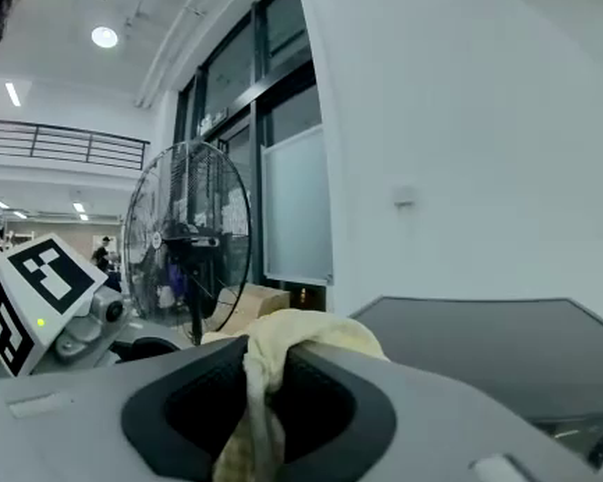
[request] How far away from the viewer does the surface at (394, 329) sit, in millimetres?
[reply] 414mm
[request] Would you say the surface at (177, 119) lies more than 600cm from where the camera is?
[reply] Nope
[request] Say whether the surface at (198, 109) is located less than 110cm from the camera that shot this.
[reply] Nope
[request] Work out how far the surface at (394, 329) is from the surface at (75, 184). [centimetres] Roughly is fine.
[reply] 501cm
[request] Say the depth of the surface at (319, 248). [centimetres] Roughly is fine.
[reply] 153cm
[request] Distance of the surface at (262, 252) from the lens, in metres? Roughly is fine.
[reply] 1.87m
